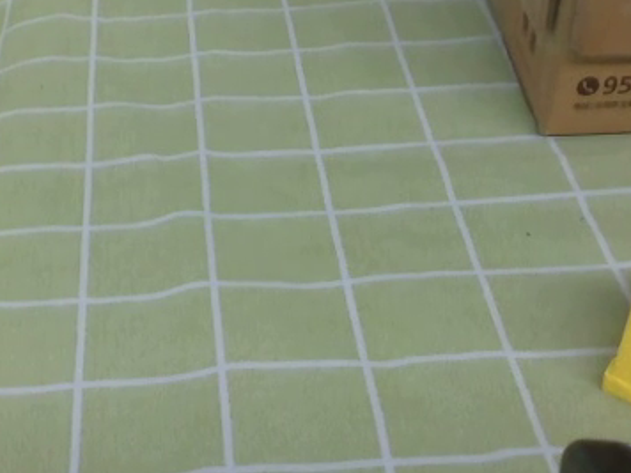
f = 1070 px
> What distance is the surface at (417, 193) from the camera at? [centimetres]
44.0 centimetres, roughly.
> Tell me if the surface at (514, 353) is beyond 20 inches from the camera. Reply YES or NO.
NO
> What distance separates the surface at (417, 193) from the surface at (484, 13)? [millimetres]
My estimate is 153 millimetres.
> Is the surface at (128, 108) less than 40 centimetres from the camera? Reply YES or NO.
NO
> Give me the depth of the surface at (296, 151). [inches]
It's 18.2 inches away.
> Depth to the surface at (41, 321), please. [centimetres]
Maybe 38.1 centimetres.
